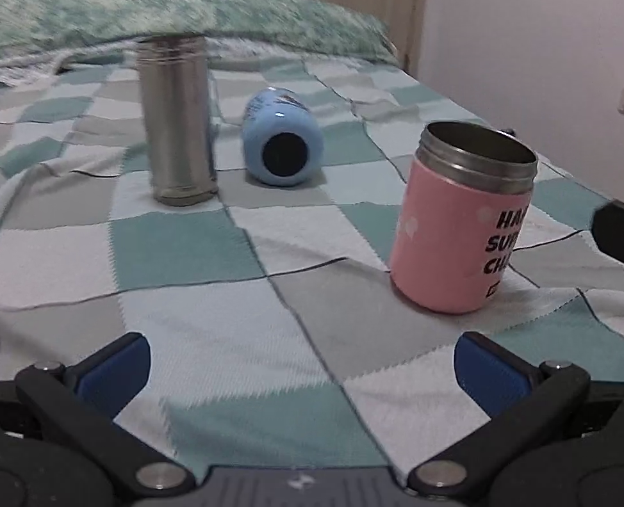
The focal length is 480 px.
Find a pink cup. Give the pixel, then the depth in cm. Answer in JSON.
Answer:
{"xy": [463, 227], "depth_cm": 26.3}

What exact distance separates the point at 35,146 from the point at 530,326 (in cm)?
49.6

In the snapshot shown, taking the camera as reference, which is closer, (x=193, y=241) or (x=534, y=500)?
(x=534, y=500)

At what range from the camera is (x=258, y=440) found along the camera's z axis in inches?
7.78

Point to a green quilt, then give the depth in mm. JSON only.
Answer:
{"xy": [82, 25], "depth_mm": 816}

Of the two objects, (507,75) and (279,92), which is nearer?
(279,92)

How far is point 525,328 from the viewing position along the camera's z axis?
28.3cm

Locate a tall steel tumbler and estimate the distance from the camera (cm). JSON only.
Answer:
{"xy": [176, 121], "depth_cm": 37.1}

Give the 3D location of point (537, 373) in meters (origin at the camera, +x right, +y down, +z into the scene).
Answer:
(0.052, 0.028, 0.100)

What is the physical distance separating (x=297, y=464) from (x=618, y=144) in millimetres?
1541

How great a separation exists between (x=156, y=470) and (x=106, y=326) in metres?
0.217

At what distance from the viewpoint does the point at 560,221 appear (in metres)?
0.403

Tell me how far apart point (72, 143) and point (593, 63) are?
156.6cm

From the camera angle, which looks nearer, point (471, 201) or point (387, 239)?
point (471, 201)

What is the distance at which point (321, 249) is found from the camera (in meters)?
0.342

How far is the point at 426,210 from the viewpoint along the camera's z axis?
0.273 meters

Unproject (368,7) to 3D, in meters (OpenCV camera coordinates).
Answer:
(0.272, -1.157, 2.042)

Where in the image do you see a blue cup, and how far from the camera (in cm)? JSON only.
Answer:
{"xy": [282, 137], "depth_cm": 42.6}

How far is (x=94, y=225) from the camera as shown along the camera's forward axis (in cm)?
35.0

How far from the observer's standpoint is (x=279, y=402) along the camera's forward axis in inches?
8.80

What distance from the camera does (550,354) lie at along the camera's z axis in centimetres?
26.3
